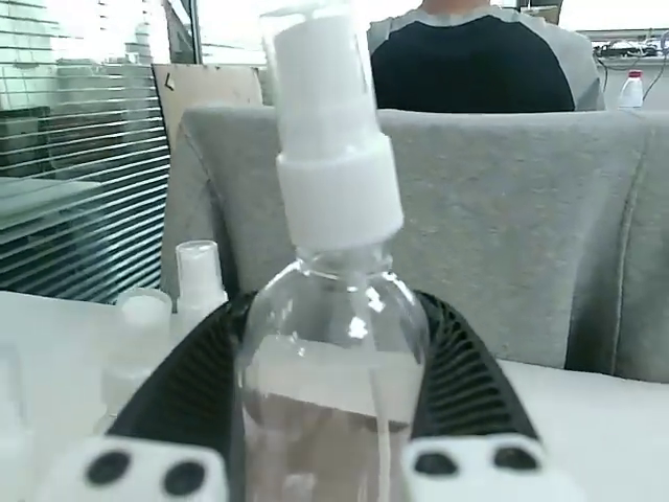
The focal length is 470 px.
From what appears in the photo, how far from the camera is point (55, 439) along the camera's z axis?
1.072ft

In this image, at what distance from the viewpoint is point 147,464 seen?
0.073 metres

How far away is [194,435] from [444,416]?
1.80 inches

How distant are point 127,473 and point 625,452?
31.9 cm

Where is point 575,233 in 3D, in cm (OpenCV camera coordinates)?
(16.3, -1.2, 33.6)

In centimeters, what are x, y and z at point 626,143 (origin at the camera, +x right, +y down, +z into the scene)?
(18.8, -7.2, 31.6)

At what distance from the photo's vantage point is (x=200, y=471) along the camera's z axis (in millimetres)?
73

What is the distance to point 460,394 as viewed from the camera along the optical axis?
0.093 m

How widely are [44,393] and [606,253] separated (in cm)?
44.8

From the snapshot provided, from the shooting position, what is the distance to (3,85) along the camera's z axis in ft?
2.753

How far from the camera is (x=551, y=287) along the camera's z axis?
0.353m

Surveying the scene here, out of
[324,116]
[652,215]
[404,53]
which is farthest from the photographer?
[404,53]

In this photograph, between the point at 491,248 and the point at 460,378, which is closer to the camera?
the point at 460,378

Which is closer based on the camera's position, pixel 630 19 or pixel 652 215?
pixel 652 215

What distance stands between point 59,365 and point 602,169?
470 mm

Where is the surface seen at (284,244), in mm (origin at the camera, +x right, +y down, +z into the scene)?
(-52, -6, 399)

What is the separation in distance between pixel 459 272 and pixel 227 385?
0.931 feet

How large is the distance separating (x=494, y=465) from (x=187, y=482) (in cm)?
4.7

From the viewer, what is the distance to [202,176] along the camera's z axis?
1.325 ft

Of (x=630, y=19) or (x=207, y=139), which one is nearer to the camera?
(x=207, y=139)

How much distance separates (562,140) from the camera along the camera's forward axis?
1.044ft

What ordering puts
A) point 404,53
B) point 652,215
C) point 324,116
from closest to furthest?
point 324,116, point 652,215, point 404,53

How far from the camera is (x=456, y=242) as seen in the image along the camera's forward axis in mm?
351
